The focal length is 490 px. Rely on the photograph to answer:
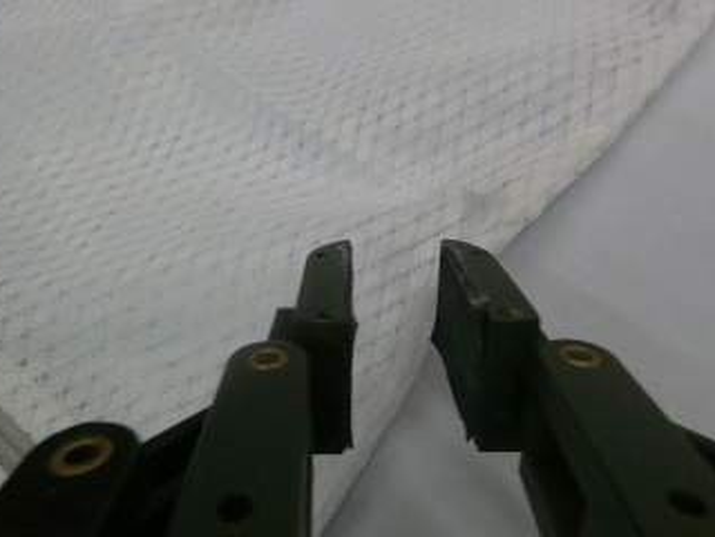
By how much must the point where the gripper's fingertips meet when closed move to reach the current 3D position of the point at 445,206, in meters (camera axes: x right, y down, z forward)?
(0.011, -0.022, 0.008)

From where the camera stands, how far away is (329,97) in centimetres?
17.3

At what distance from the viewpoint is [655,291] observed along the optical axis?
0.409 ft

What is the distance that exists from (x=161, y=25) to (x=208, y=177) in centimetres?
8.8

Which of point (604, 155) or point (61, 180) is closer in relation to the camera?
point (604, 155)

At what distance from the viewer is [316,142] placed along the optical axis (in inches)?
6.45

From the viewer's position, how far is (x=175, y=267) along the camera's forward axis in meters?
0.148

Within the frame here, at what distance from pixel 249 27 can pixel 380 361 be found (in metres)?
0.162

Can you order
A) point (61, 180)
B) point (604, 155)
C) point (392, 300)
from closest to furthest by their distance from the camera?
point (392, 300), point (604, 155), point (61, 180)

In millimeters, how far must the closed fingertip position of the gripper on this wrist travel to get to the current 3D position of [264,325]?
34

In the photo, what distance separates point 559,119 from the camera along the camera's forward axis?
0.153 metres

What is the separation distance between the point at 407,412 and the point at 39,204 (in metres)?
0.151

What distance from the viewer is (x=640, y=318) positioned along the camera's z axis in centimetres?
12.2

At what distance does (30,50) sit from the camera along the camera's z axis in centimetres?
21.7

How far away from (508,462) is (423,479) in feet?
0.067

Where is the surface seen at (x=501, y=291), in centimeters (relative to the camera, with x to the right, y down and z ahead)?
(2.3, 0.4, 7.8)

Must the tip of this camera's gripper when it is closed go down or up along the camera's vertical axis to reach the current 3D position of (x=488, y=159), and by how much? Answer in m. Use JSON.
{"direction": "up", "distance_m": 0.040}

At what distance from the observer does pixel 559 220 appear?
138 millimetres

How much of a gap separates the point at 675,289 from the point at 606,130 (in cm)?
5.4

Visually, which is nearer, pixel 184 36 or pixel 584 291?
pixel 584 291

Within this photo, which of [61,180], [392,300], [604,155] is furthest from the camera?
[61,180]

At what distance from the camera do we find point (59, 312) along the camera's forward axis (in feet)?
0.484

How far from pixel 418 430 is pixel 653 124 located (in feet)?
0.385

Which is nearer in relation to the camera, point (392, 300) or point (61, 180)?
point (392, 300)

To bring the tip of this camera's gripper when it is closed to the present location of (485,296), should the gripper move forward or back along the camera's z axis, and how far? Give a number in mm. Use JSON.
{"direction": "back", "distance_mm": 34}

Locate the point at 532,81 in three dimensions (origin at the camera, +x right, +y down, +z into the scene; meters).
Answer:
(0.059, -0.063, 0.161)

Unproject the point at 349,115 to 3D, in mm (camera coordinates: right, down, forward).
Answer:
(-3, -52, 166)
